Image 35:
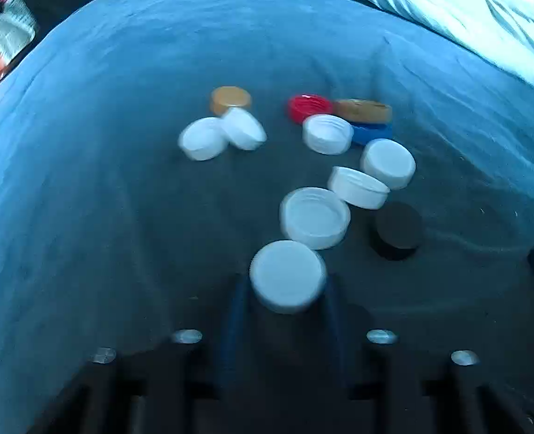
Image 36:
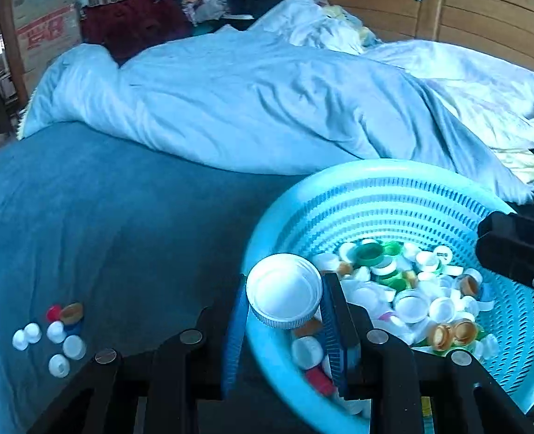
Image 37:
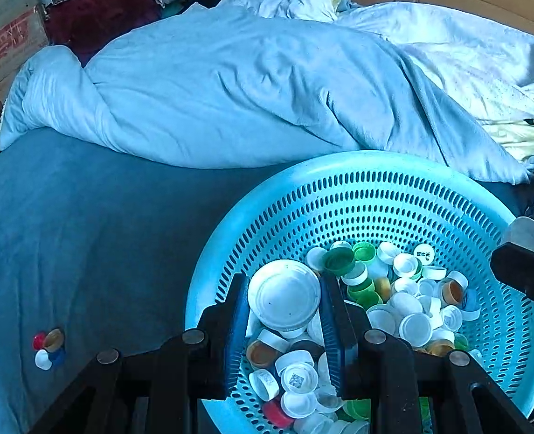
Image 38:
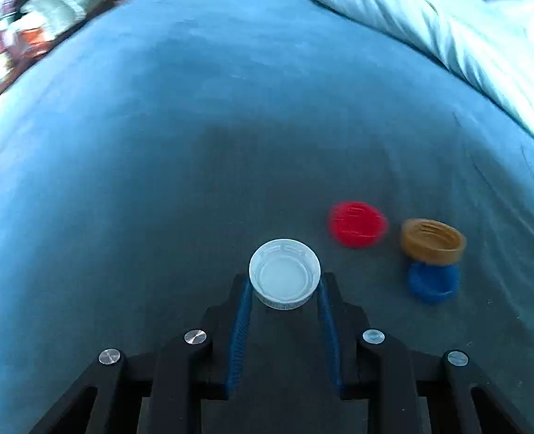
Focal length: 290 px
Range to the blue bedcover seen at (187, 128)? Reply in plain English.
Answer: Maybe 8.9 inches.
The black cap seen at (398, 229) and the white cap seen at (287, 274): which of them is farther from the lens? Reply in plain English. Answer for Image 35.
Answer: Probably the black cap.
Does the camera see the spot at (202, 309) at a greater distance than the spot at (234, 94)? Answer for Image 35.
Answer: no
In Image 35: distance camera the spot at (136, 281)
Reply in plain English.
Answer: The spot at (136, 281) sits about 5.2 inches away.
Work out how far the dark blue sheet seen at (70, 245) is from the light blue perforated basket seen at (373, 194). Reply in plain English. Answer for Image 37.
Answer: That's roughly 19.9 inches.
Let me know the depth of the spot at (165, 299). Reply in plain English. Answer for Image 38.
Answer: Roughly 5.4 inches.
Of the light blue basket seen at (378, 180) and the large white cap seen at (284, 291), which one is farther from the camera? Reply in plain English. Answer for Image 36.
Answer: The light blue basket is the more distant one.
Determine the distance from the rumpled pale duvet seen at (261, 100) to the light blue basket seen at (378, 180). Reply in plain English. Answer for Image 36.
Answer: About 14.6 inches apart.
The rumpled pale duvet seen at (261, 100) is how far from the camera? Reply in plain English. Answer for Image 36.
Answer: 24.2 inches from the camera.
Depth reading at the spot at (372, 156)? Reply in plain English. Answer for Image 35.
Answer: 6.5 inches from the camera.
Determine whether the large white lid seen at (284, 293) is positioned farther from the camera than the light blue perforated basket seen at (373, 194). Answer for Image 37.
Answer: no
